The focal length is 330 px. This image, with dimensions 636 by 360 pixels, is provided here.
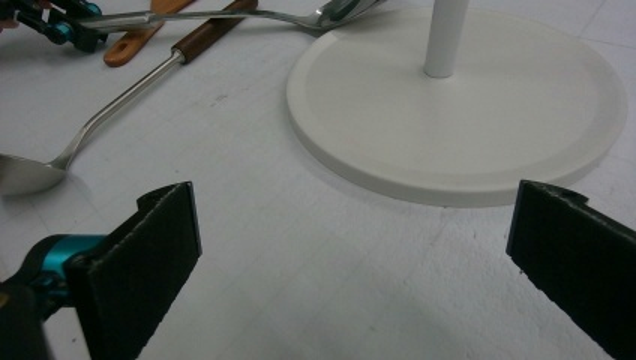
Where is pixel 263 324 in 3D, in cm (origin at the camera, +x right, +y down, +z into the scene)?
(-2.3, 6.0, 13.3)

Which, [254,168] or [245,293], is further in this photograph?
[254,168]

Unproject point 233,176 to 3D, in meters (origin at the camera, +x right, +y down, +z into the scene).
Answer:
(-0.050, -0.002, 0.191)

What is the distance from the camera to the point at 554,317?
12.2 cm

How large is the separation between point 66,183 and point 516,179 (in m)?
0.257

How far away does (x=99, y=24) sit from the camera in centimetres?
31.7

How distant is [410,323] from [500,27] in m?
0.234

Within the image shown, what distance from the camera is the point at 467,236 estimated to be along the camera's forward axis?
0.488 feet

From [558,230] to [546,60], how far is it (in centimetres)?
19.0

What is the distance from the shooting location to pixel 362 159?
173 mm

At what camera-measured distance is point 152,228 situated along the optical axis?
0.070m

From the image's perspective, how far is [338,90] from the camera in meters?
0.217

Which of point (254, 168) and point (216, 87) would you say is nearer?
point (254, 168)

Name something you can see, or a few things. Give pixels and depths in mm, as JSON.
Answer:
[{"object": "rack pole", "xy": [444, 36], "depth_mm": 195}]

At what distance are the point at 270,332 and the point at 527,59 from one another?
230 mm

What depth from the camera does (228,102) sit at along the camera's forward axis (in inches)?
9.57

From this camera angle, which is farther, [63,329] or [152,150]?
[152,150]

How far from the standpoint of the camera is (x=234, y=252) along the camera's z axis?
0.516 feet
